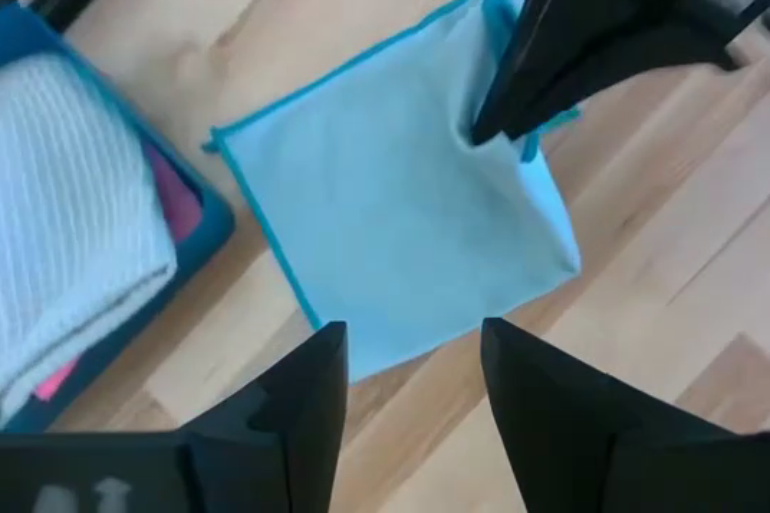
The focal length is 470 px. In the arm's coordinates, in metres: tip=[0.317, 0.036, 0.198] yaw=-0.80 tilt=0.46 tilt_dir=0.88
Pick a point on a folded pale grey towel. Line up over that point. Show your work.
Folded pale grey towel: at (20, 255)
Spot straight below the gripper: (402, 321)
Gap right in the image ≈ -0.216 m
Gap up in the image ≈ 0.039 m
Image right, in the arm's axes = (cos(yaw), sin(yaw)) = (cos(-0.80), sin(-0.80)) = (0.697, -0.717)
Image up, in the arm's axes = (-sin(yaw), cos(yaw)) = (0.717, 0.697)
Move = gap right * image right + gap up * image up = -0.216 * (0.697, -0.717) + 0.039 * (0.717, 0.697) = (-0.123, 0.182) m
Target = tip + move = (0.317, 0.036) + (-0.123, 0.182) = (0.194, 0.218) m
Distance to move = sqrt((-0.123)^2 + 0.182^2) = 0.220 m
Already lined up (within 0.02 m)? 0.220 >= 0.02, so no
